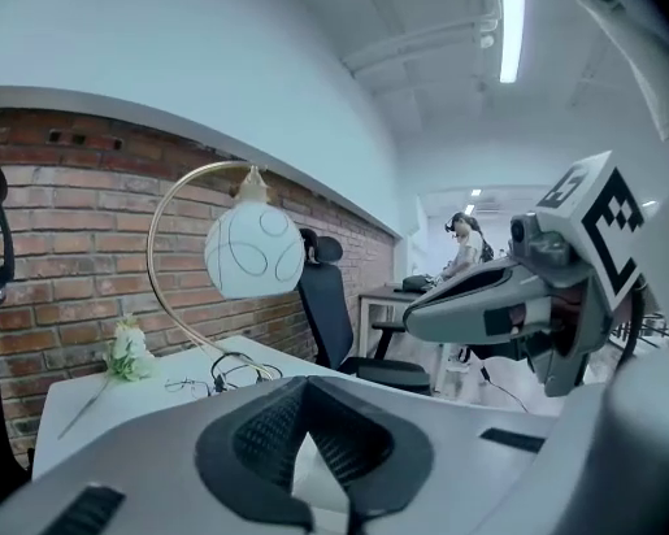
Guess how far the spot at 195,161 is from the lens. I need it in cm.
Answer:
54.1 centimeters.
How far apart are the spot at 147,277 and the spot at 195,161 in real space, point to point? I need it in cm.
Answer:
42.8 centimeters.
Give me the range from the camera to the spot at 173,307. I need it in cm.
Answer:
48.1 centimeters.
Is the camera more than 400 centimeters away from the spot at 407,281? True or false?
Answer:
False.
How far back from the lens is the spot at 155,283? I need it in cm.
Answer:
18.4 centimeters.
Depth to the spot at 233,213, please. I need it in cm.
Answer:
20.1 centimeters.
